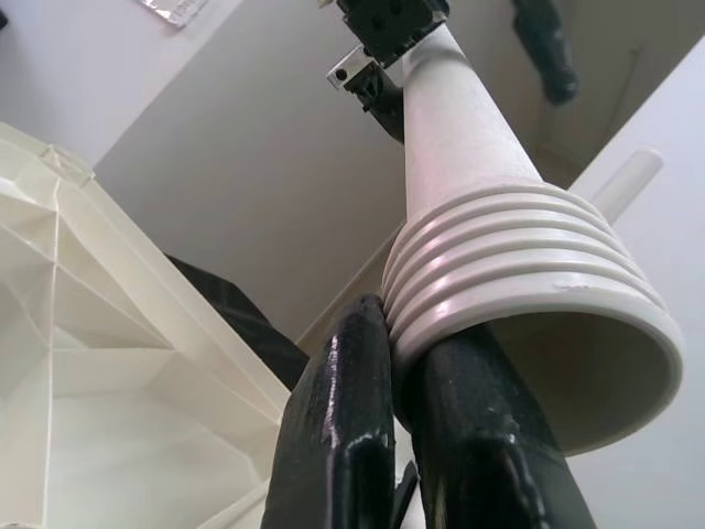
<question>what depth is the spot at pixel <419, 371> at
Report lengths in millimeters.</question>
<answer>68 mm</answer>
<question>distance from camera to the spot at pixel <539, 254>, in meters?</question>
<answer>0.068 m</answer>
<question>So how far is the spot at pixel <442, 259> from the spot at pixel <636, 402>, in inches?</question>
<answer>1.8 in</answer>
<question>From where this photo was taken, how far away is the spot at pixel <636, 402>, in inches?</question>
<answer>3.2 in</answer>
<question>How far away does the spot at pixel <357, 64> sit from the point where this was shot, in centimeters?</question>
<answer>22.8 cm</answer>
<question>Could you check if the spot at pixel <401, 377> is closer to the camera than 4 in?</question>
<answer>yes</answer>
